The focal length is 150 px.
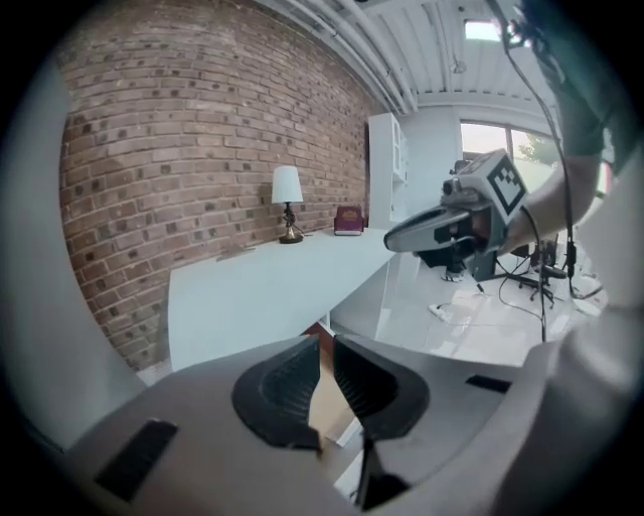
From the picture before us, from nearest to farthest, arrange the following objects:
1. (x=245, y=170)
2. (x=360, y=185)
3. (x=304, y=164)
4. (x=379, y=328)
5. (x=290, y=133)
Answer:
(x=245, y=170)
(x=290, y=133)
(x=304, y=164)
(x=379, y=328)
(x=360, y=185)

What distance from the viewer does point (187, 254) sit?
0.51 metres

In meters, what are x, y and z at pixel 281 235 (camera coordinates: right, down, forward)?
(-0.253, -0.140, 0.869)

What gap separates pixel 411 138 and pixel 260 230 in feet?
8.97

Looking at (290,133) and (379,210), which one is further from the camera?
(379,210)

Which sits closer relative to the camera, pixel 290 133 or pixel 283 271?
pixel 283 271

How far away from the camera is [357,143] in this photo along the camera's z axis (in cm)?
126.6

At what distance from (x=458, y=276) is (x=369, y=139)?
1.90 m

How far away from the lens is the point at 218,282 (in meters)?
0.39

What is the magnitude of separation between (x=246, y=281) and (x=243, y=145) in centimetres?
64.6

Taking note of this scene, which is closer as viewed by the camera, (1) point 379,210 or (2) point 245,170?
(2) point 245,170

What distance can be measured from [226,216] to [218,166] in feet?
0.74

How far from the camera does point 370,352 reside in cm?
8.0

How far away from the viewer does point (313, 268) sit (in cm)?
47.2

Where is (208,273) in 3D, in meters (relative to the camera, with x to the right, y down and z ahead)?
(-0.397, 0.051, 0.446)

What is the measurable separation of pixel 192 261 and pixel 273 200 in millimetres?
457

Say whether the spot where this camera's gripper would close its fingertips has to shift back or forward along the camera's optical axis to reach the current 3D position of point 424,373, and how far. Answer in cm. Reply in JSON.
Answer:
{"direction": "back", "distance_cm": 6.0}

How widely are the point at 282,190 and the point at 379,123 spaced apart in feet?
4.64

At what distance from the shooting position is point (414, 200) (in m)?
2.19

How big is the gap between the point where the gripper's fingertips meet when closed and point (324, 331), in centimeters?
33.7

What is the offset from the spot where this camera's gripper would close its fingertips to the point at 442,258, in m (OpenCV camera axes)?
(0.159, -0.054, 0.072)

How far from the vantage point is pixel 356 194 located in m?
1.43

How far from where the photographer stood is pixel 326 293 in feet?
1.12

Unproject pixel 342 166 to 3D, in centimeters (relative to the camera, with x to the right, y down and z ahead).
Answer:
(15.8, -78.8, 116.8)

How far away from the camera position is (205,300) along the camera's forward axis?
12.05 inches

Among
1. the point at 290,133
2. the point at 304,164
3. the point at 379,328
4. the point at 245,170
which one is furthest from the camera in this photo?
the point at 379,328

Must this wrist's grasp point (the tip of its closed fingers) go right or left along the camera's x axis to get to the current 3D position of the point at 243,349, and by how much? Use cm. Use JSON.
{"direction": "left", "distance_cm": 13.3}
